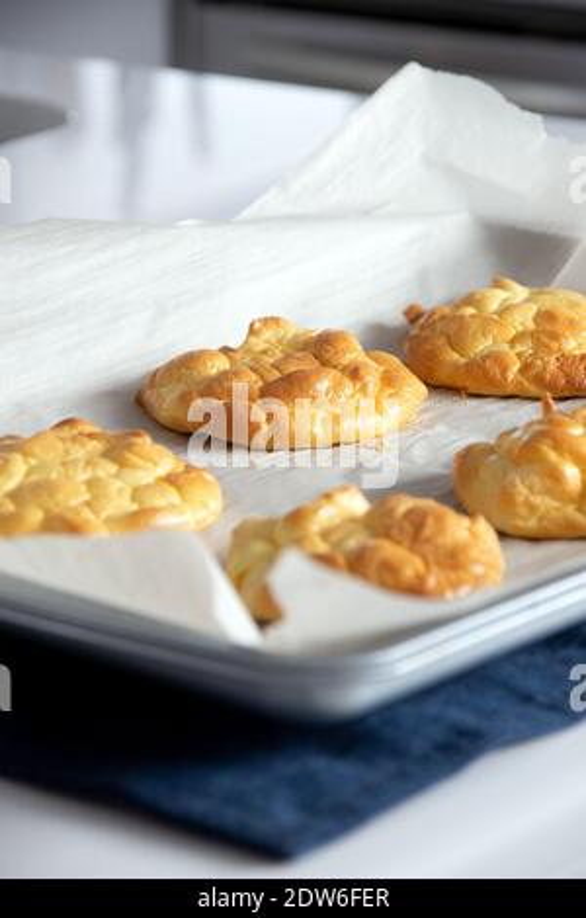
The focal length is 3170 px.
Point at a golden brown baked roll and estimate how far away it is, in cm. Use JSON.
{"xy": [292, 381], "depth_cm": 110.2}
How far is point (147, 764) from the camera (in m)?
0.862
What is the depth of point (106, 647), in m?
0.869
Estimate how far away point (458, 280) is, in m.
1.239
